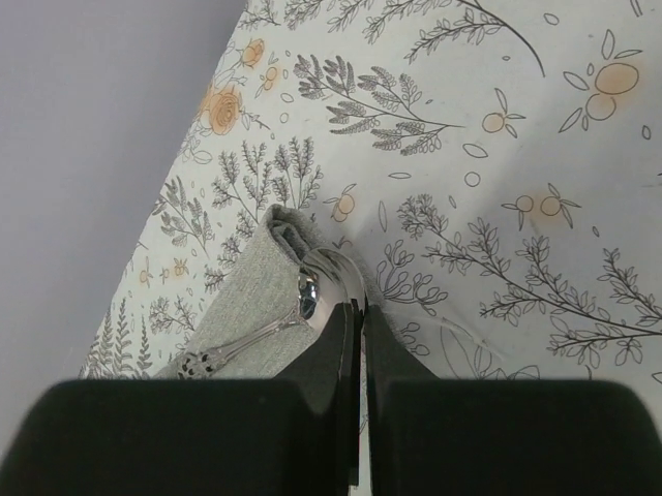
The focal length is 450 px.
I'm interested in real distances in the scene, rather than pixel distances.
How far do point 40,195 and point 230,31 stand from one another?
0.175 metres

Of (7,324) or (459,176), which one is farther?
(7,324)

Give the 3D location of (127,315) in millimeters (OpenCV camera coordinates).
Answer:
(-138, 46, 315)

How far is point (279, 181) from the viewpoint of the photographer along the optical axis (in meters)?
0.236

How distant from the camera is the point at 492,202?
0.526 ft

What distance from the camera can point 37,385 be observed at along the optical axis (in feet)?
1.266

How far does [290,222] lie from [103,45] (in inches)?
7.18

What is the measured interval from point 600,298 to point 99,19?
31.5 cm

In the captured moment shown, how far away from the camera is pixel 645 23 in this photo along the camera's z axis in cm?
13.6

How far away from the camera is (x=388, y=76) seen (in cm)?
20.0

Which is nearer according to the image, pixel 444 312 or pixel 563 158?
pixel 563 158

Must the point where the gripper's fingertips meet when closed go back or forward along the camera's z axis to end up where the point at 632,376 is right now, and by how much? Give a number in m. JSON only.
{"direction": "back", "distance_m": 0.024}

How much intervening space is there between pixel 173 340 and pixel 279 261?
0.105 metres

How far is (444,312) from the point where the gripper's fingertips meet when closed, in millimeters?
38

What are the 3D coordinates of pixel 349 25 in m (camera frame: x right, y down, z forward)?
(0.009, -0.111, 0.221)

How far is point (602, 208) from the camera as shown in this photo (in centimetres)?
13.6

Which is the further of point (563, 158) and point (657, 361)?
point (563, 158)

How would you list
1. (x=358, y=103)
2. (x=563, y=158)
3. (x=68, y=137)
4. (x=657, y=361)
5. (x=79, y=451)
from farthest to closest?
(x=68, y=137)
(x=358, y=103)
(x=563, y=158)
(x=657, y=361)
(x=79, y=451)

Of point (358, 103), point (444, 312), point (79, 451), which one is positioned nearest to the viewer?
point (79, 451)

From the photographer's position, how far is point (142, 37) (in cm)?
30.4

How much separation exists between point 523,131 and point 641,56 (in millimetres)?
42

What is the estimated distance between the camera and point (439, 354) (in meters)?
0.165

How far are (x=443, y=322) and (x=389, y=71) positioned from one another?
11.5 cm

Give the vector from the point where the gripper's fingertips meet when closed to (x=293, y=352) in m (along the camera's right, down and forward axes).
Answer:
(-0.028, 0.029, 0.061)

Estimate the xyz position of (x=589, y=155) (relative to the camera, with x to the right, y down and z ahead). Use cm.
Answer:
(8.6, -3.1, 14.1)

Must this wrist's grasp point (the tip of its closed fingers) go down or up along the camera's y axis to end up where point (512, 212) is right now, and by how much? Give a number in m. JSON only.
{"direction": "up", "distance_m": 0.033}

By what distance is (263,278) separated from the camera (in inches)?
8.84
